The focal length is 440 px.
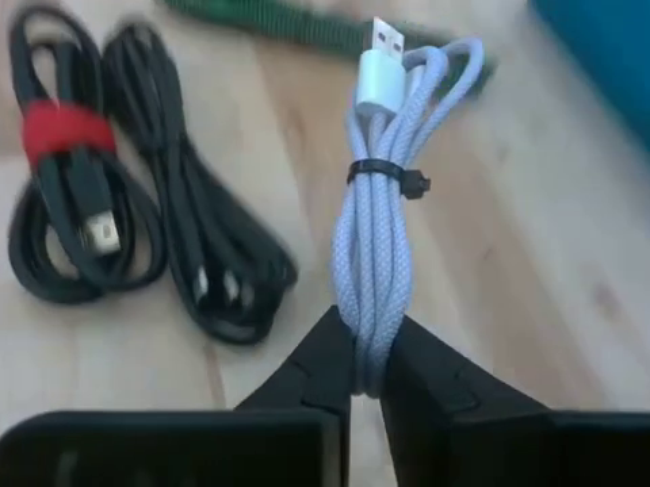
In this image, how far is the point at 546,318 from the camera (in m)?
0.162

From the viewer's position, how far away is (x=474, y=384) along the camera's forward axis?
0.066 m

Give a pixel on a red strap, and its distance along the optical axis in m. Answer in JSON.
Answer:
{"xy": [64, 135], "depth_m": 0.151}

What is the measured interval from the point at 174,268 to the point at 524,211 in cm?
14.1

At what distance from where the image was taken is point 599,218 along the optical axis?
0.186 m

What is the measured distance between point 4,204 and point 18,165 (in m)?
0.019

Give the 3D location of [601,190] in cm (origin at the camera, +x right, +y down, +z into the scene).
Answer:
(12.2, -2.4, 19.3)

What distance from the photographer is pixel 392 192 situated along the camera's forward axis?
0.097 m

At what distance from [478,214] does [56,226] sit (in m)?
0.156

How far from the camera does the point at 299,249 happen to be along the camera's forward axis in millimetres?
167

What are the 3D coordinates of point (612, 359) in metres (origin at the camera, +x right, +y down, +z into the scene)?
(0.103, 0.041, 0.157)

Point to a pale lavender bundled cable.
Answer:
[375,244]

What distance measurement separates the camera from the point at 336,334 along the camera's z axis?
0.086 metres

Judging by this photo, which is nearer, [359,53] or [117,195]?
[117,195]

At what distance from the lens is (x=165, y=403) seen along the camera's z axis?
0.449ft

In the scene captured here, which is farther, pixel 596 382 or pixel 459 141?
pixel 459 141

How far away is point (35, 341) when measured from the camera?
142 millimetres

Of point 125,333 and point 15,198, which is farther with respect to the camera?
point 15,198

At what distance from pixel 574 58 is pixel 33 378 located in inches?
10.94
